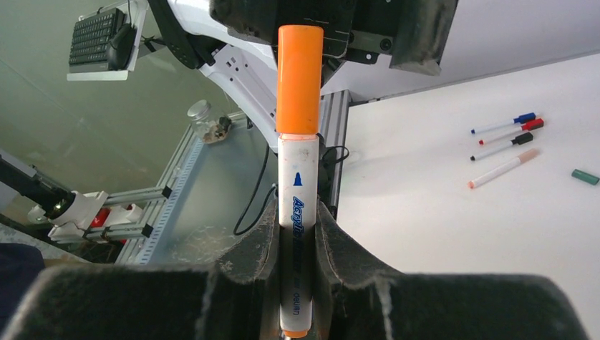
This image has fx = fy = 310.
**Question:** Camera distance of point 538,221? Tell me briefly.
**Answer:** Point 538,221 sits 0.448 m from the camera.

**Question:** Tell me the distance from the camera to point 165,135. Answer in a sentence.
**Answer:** From the look of it, point 165,135 is 1.705 m from the camera.

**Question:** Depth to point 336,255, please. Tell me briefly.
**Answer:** The distance from the camera to point 336,255 is 0.083 m.

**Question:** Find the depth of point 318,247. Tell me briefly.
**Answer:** Point 318,247 lies at roughly 0.090 m from the camera.

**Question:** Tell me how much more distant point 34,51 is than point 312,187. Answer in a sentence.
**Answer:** Seen from the camera, point 34,51 lies further off than point 312,187 by about 1.185 m.

